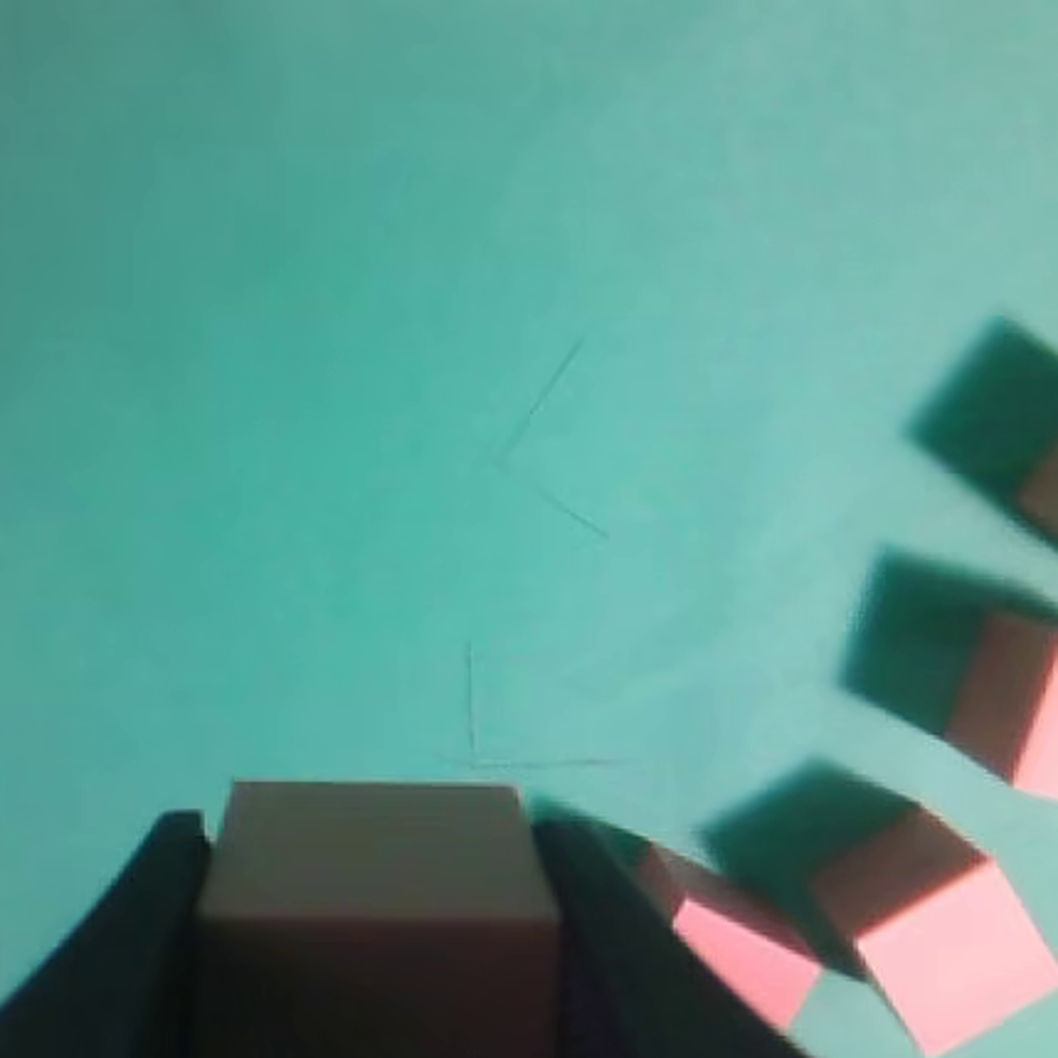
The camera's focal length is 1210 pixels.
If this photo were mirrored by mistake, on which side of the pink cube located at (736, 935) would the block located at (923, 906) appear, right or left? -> left
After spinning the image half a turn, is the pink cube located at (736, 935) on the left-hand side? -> yes
